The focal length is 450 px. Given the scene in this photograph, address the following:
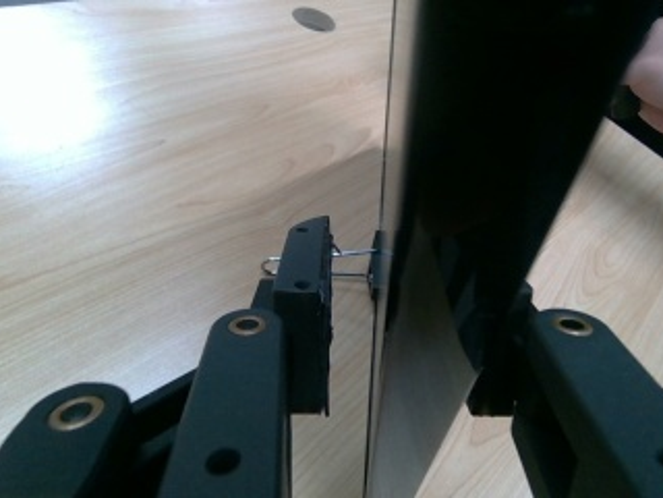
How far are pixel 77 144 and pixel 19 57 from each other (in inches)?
3.97

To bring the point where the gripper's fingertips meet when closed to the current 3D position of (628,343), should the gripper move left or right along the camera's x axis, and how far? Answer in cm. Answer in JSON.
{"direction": "right", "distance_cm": 21.2}

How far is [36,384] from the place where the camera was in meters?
0.21

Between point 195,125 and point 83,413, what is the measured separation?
1.027 feet

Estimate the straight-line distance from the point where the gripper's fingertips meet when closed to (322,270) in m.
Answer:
0.02

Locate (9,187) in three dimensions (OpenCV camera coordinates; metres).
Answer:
(-0.192, -0.036, 0.267)

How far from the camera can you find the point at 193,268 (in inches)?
10.61

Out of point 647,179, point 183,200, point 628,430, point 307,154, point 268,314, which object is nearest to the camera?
point 628,430

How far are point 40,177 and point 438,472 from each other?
29.0 centimetres

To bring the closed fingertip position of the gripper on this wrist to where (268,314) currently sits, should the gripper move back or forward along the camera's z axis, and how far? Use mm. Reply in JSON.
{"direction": "back", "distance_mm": 33}

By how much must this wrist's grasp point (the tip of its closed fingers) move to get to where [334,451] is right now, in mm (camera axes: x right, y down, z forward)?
(-9, 101, 118)

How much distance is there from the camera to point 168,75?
0.37 meters

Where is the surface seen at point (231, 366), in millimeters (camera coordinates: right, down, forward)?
(-15, 17, 66)

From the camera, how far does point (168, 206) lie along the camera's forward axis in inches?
11.48

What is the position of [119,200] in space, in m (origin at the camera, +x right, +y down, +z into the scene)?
(-0.134, -0.031, 0.284)

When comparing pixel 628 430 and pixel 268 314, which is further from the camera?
pixel 268 314

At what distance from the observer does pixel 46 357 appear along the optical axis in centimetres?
21.8

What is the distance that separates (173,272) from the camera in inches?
10.38

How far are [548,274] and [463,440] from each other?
16.4 cm

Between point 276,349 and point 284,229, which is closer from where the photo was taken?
point 276,349

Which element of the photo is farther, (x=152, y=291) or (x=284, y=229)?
(x=284, y=229)

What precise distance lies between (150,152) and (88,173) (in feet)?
0.14

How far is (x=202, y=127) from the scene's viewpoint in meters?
0.34

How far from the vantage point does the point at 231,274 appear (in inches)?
10.78

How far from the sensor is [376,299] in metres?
0.29

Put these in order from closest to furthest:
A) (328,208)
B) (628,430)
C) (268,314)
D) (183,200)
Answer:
(628,430) → (268,314) → (183,200) → (328,208)

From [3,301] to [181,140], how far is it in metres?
0.16
